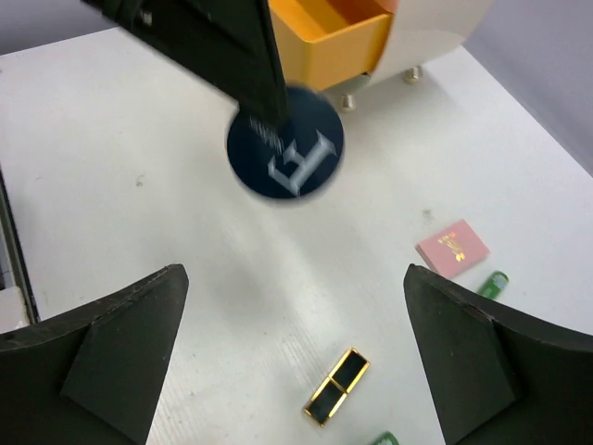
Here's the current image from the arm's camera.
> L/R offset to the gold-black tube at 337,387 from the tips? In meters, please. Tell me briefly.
0.041 meters to the right to line up with the gold-black tube at 337,387.
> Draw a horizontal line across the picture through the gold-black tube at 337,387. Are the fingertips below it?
No.
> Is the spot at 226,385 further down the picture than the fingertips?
Yes.
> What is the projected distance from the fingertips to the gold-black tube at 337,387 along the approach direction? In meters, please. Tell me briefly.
Something like 0.024 meters.
